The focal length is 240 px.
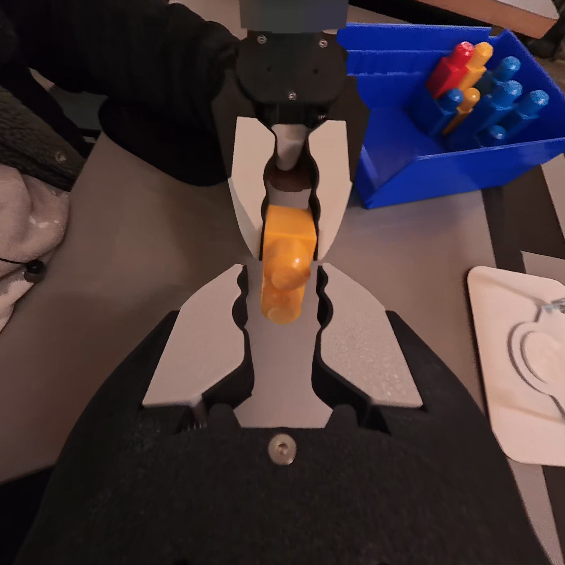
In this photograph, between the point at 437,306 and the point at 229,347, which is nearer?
the point at 229,347

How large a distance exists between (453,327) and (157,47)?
44.1cm

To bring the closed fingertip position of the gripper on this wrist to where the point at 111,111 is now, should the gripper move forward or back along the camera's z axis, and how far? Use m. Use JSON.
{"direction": "forward", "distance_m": 0.148}

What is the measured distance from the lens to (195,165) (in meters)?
0.293

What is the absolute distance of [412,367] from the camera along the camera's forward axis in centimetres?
7.1

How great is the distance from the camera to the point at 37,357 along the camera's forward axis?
217mm

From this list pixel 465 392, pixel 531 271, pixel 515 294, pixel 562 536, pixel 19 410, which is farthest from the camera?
pixel 531 271

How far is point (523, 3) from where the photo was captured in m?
0.487

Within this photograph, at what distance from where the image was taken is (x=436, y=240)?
0.335 m

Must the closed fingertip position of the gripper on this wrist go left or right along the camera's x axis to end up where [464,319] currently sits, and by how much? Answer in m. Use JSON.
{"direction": "right", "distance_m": 0.231}

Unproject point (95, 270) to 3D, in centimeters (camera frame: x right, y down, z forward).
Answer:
(-19.6, -1.2, 24.9)

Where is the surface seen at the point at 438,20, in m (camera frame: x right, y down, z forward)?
(0.346, -0.583, 0.528)

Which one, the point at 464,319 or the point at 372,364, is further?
the point at 464,319

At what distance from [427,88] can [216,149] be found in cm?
34.9

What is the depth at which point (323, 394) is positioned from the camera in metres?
0.075

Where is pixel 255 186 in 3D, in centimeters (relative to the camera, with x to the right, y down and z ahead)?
(-1.8, -6.2, 15.4)

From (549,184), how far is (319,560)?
63.3cm

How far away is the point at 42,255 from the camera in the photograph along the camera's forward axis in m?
0.238

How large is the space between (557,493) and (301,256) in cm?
38.6

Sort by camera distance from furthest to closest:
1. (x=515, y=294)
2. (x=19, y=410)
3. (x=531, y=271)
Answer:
(x=531, y=271) → (x=515, y=294) → (x=19, y=410)

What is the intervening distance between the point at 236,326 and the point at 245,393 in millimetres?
22

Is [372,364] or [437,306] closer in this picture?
[372,364]

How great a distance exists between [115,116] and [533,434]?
0.611 metres

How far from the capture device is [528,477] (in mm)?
251

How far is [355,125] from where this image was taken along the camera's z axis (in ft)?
0.518

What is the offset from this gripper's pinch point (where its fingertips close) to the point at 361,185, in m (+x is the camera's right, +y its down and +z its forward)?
(0.101, -0.116, 0.162)

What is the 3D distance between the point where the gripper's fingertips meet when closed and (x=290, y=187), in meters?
0.111
